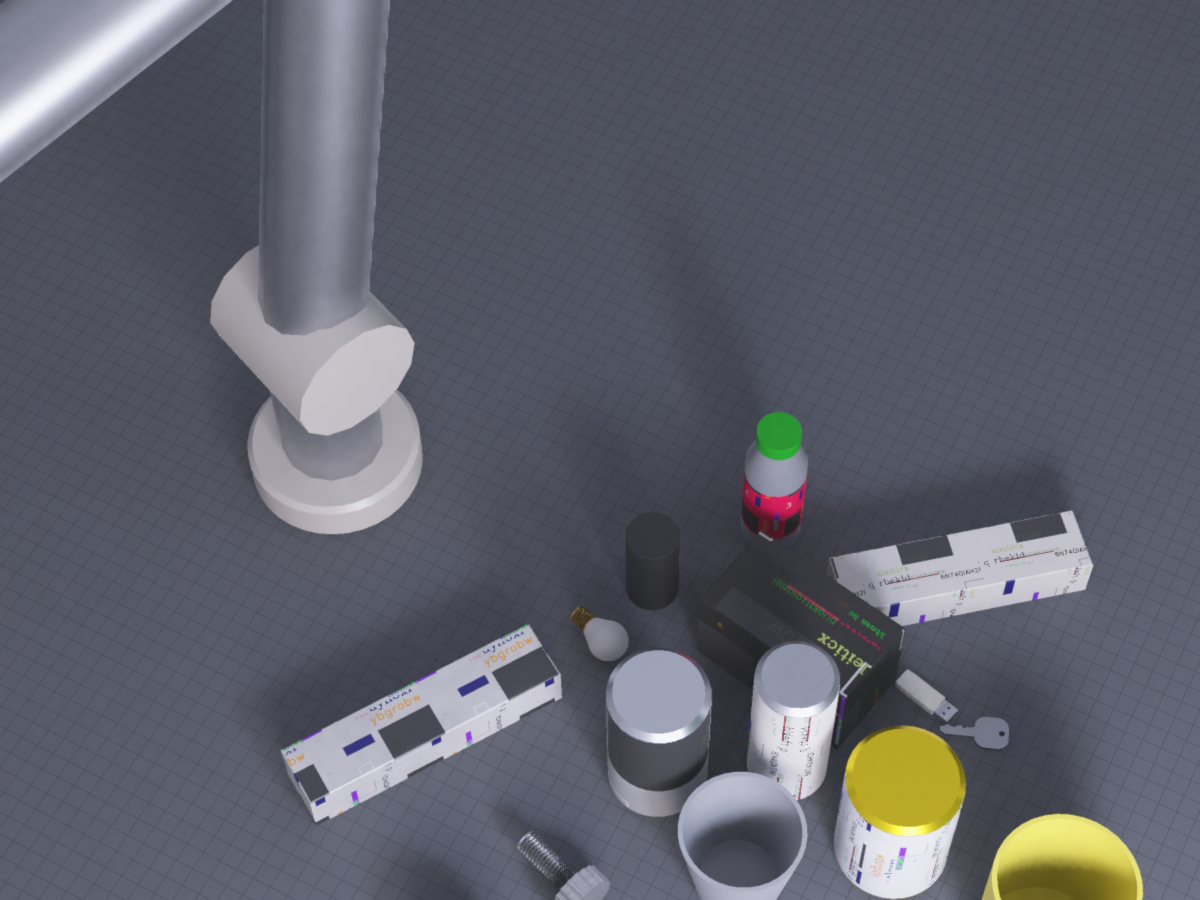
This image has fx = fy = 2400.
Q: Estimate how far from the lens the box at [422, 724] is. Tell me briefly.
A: About 158 centimetres.
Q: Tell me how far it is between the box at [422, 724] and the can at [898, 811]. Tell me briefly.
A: ~32 centimetres
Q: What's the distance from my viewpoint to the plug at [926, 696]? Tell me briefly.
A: Depth: 162 centimetres.
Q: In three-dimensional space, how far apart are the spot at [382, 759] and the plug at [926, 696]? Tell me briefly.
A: Roughly 37 centimetres.
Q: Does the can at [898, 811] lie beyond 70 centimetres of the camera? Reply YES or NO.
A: YES
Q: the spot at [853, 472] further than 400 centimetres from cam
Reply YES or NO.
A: NO
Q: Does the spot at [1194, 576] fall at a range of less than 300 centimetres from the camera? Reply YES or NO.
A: YES
